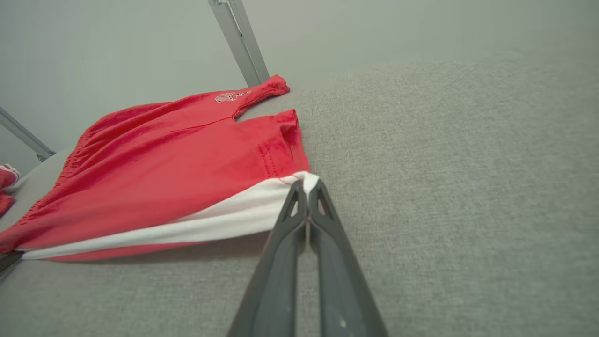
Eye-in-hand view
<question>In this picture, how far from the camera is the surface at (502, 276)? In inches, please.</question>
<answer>Roughly 4.1 inches.</answer>
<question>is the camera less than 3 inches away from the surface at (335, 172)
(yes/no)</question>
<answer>No.</answer>
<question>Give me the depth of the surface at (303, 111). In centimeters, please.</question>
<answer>Roughly 25.2 centimeters.</answer>
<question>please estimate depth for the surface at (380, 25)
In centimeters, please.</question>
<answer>Roughly 52.8 centimeters.</answer>
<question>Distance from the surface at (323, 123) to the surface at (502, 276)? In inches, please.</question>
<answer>Roughly 6.6 inches.</answer>
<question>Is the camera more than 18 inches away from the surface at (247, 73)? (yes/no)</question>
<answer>Yes.</answer>
